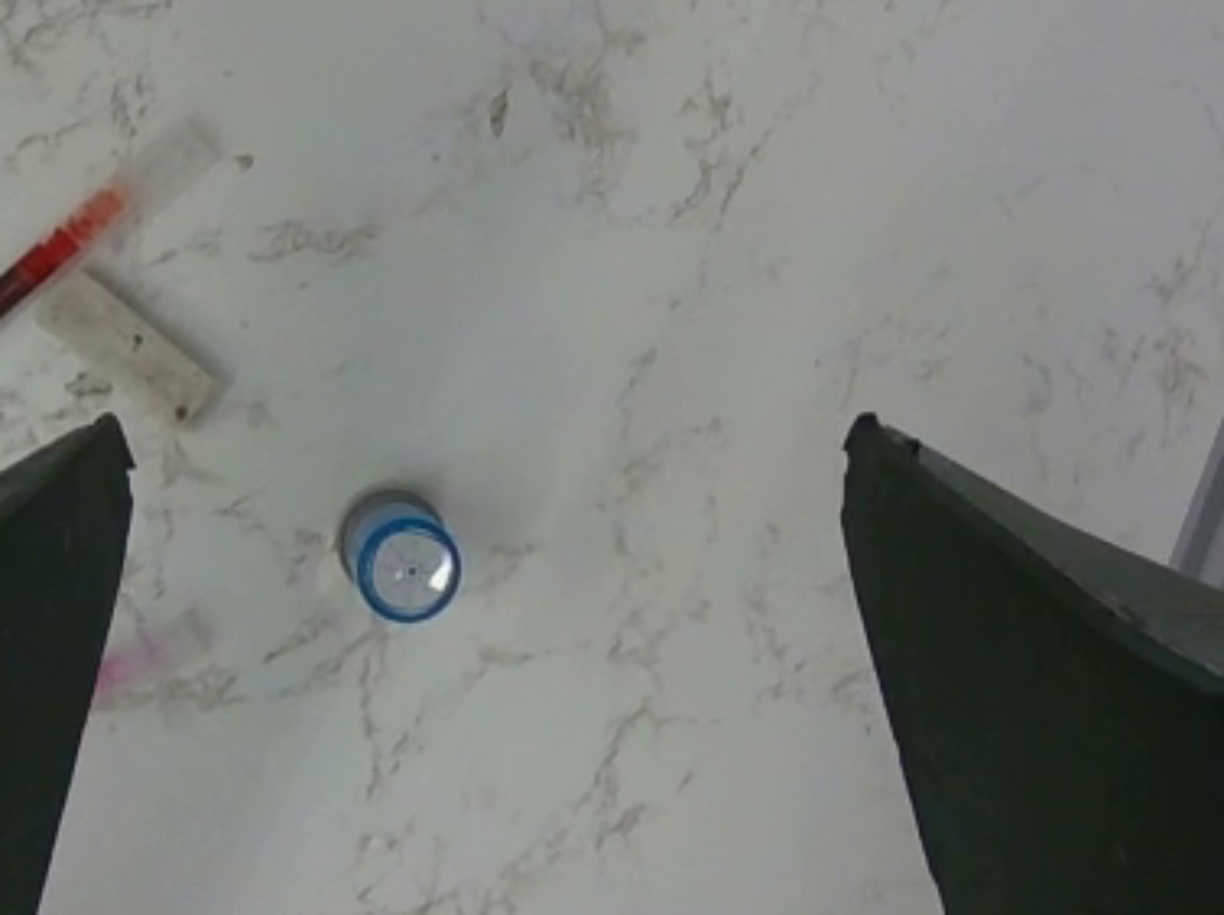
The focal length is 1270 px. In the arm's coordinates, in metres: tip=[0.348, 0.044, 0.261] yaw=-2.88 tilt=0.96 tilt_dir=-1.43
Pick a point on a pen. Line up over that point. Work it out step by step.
Pen: pixel (183, 154)
Spot straight below the gripper: (346, 421)
Offset right in the picture ~ -0.051 m
Offset up in the picture ~ 0.081 m
Picture right, in the arm's axes = (cos(yaw), sin(yaw)) = (cos(-2.88), sin(-2.88)) = (-0.966, -0.259)
Picture up, in the arm's axes = (-sin(yaw), cos(yaw)) = (0.259, -0.966)
Move = offset right * picture right + offset up * picture up = -0.051 * (-0.966, -0.259) + 0.081 * (0.259, -0.966) = (0.070, -0.065) m
New position = tip + move = (0.348, 0.044) + (0.070, -0.065) = (0.418, -0.021) m
Length of the move = sqrt(0.070**2 + (-0.065)**2) = 0.096 m
Lined up already (within 0.02 m)? 0.096 >= 0.02, so no
